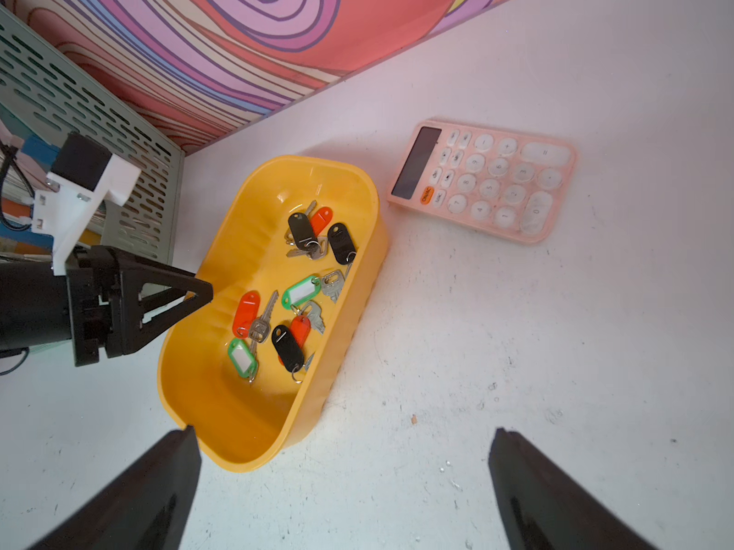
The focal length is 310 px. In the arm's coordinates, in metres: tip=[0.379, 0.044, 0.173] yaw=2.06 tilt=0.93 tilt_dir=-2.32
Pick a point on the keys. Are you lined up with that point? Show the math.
Keys: at (300, 290)
Going straight down, the gripper lands at: (436, 429)
Gap right in the image: about -0.131 m
Gap up in the image: about 0.122 m
Image right, in the arm's axes = (cos(yaw), sin(yaw)) = (cos(2.06), sin(2.06)) = (-0.470, 0.883)
Image up, in the arm's axes = (-sin(yaw), cos(yaw)) = (-0.883, -0.470)
Move = gap right * image right + gap up * image up = -0.131 * (-0.470, 0.883) + 0.122 * (-0.883, -0.470) = (-0.046, -0.173) m
Target = tip + move = (0.379, 0.044) + (-0.046, -0.173) = (0.333, -0.129) m
Length of the move = sqrt((-0.046)^2 + (-0.173)^2) = 0.179 m
Lined up (within 0.02 m)? 0.179 >= 0.02, so no
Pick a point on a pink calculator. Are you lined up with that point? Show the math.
Pink calculator: at (483, 184)
Going straight down, the gripper lands at: (436, 429)
Gap right in the image: about 0.061 m
Gap up in the image: about 0.180 m
Image right, in the arm's axes = (cos(yaw), sin(yaw)) = (cos(2.06), sin(2.06)) = (-0.470, 0.883)
Image up, in the arm's axes = (-sin(yaw), cos(yaw)) = (-0.883, -0.470)
Move = gap right * image right + gap up * image up = 0.061 * (-0.470, 0.883) + 0.180 * (-0.883, -0.470) = (-0.188, -0.031) m
Target = tip + move = (0.379, 0.044) + (-0.188, -0.031) = (0.191, 0.013) m
Length of the move = sqrt((-0.188)^2 + (-0.031)^2) = 0.191 m
Lined up (within 0.02 m)? 0.191 >= 0.02, so no
